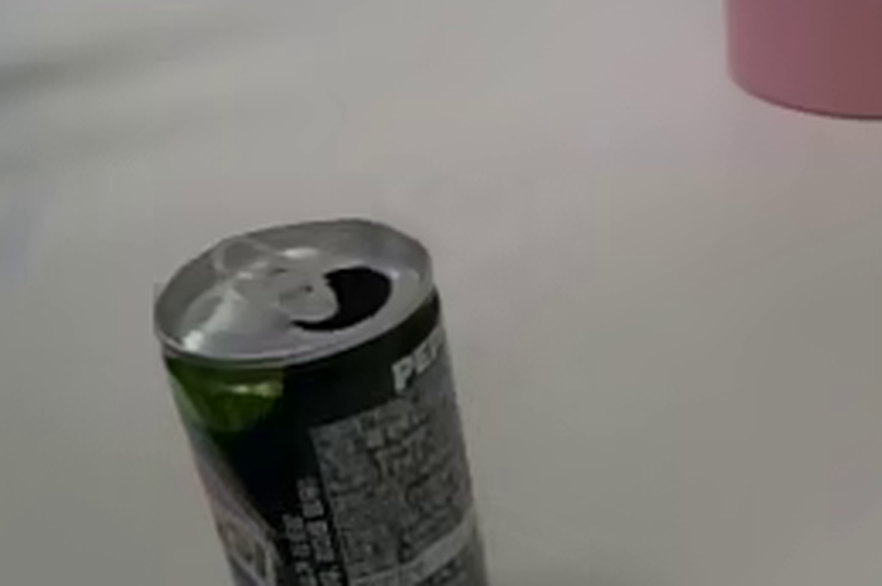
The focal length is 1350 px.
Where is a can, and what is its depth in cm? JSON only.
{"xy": [321, 417], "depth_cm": 23.1}
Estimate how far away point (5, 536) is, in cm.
37.0
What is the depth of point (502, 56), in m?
0.66
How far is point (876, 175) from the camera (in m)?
0.50
